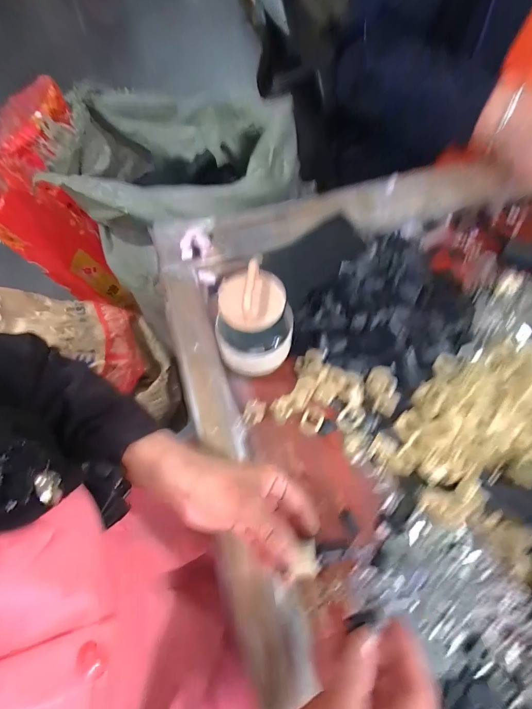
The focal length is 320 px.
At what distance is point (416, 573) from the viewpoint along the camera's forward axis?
0.278 metres

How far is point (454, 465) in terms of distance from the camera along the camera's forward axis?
301mm

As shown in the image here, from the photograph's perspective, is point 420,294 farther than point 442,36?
No

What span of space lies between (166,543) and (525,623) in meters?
0.329

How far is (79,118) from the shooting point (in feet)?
2.030

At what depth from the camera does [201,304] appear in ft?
1.367

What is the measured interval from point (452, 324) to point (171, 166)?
685 millimetres

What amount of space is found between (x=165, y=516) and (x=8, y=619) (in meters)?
0.190

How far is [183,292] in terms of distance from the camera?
432 millimetres

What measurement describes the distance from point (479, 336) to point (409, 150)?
0.393 m

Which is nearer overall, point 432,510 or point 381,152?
point 432,510

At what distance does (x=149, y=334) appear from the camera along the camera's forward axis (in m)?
0.880

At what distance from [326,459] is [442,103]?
557 mm

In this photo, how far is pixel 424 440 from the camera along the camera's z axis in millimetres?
321

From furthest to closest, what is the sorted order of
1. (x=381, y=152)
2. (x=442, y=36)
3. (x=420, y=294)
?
(x=381, y=152) → (x=442, y=36) → (x=420, y=294)

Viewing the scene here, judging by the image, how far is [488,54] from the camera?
0.453m

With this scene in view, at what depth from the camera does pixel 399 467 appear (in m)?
0.320

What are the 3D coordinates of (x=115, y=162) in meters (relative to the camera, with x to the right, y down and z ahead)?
(-0.330, -0.417, 0.749)

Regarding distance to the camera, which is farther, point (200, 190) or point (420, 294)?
point (200, 190)

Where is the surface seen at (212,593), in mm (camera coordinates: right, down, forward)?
(-61, 274, 346)

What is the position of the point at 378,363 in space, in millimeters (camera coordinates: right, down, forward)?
(124, 13, 354)

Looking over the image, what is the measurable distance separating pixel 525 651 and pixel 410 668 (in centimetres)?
16.3

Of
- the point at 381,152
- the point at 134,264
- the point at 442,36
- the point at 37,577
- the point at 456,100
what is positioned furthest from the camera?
the point at 134,264
